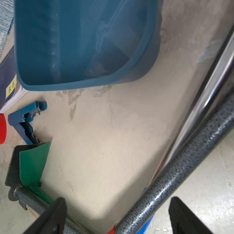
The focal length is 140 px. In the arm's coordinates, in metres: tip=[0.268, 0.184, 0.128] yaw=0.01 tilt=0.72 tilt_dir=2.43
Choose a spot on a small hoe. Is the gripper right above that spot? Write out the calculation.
Small hoe: at (202, 141)
Going straight down, the gripper lands at: (157, 173)
Error right in the picture ≈ 0.044 m
Error up in the picture ≈ 0.037 m
Picture right, in the arm's axes = (cos(yaw), sin(yaw)) = (cos(0.01), sin(0.01)) = (1.000, 0.010)
Picture up, in the arm's axes = (-sin(yaw), cos(yaw)) = (-0.010, 1.000)
Move = error right × picture right + error up × picture up = 0.044 × (1.000, 0.010) + 0.037 × (-0.010, 1.000) = (0.044, 0.037) m
Goal = tip + move = (0.268, 0.184) + (0.044, 0.037) = (0.312, 0.221) m
Distance to move = √(0.044² + 0.037²) = 0.057 m
Lined up (within 0.02 m)? 0.057 ≥ 0.02, so no
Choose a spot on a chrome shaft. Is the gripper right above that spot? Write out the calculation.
Chrome shaft: at (220, 72)
Going straight down, the gripper lands at: (157, 173)
Error right in the picture ≈ 0.058 m
Error up in the picture ≈ 0.101 m
Picture right, in the arm's axes = (cos(yaw), sin(yaw)) = (cos(0.01), sin(0.01)) = (1.000, 0.010)
Picture up, in the arm's axes = (-sin(yaw), cos(yaw)) = (-0.010, 1.000)
Move = error right × picture right + error up × picture up = 0.058 × (1.000, 0.010) + 0.101 × (-0.010, 1.000) = (0.057, 0.102) m
Goal = tip + move = (0.268, 0.184) + (0.057, 0.102) = (0.325, 0.286) m
Distance to move = √(0.057² + 0.102²) = 0.117 m
Lined up (within 0.02 m)? 0.117 ≥ 0.02, so no
